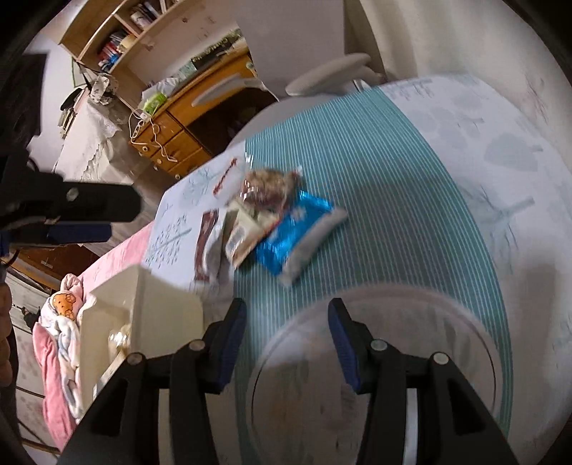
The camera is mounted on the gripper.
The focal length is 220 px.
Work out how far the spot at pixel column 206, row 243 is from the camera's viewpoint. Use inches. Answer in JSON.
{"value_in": 8.7}
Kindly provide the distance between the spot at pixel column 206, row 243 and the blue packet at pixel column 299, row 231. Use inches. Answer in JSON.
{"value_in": 4.0}
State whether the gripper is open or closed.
Open
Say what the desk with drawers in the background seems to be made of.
Brown wood
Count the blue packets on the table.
There is one blue packet.
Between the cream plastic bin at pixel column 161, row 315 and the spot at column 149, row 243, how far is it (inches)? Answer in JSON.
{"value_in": 9.8}
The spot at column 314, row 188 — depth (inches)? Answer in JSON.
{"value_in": 8.5}
